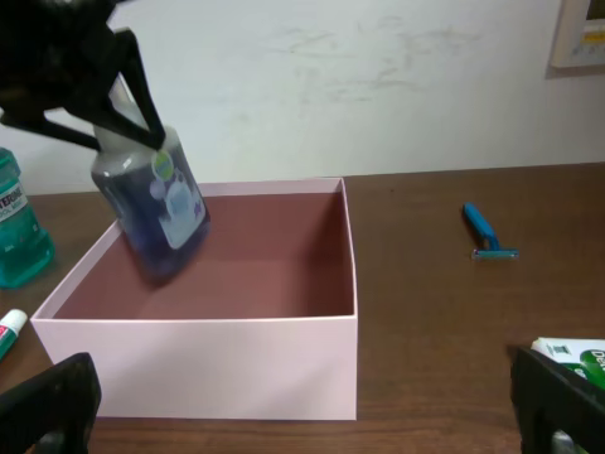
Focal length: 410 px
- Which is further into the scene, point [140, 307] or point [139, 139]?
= point [140, 307]
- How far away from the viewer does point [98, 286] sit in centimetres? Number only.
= 30.8
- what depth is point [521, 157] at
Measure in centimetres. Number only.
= 61.3
